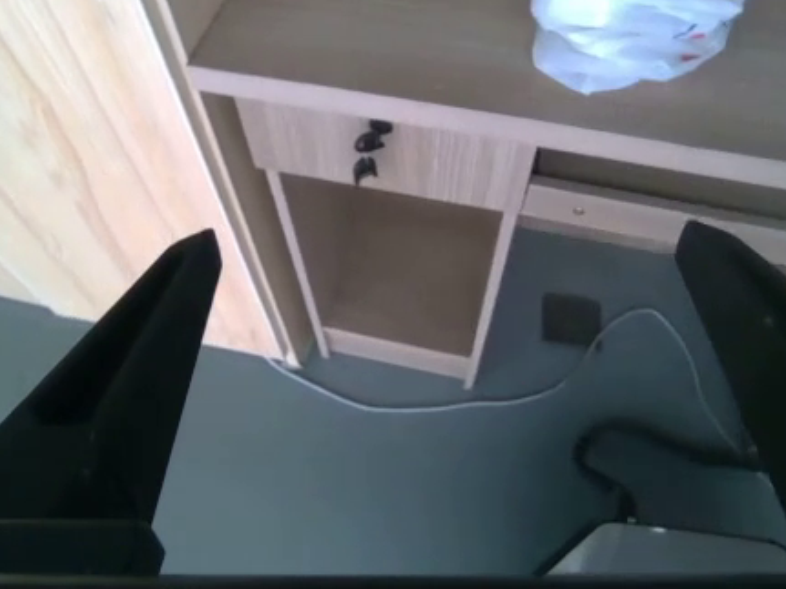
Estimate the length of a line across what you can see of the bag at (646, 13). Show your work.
Physical size ≈ 15.7 cm
Edges: (533, 13), (737, 13)
Size in pixels = 737 - 533 = 204 px
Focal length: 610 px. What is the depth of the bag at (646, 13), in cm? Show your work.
Distance from the camera = focal length · physical size / size in pixels = 610 · 15.7 / 204 = 46.9 cm
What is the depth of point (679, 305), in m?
1.225
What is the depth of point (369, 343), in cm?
108.7
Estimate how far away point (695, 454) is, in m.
1.077
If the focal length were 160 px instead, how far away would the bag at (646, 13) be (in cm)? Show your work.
Distance from the camera = focal length · physical size / size in pixels = 160 · 15.7 / 204 = 12.3 cm
